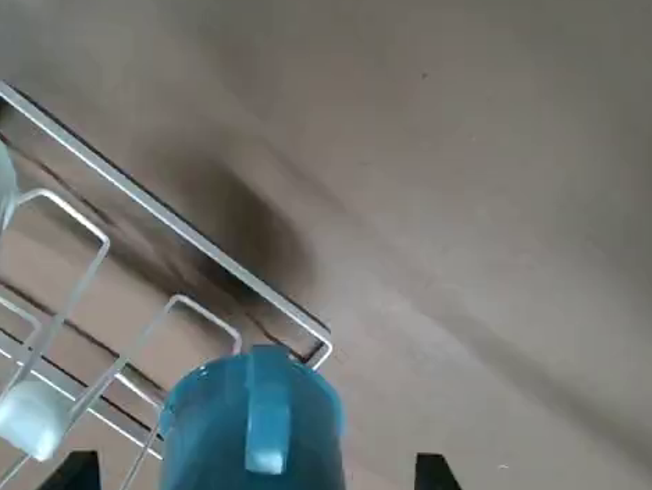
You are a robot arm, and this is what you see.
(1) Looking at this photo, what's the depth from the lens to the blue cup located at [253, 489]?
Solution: 6.0 inches
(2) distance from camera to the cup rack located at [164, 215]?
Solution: 11.6 inches
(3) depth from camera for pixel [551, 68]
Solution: 10.9 inches
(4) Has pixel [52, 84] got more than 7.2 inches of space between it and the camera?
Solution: Yes
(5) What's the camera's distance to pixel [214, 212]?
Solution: 11.6 inches
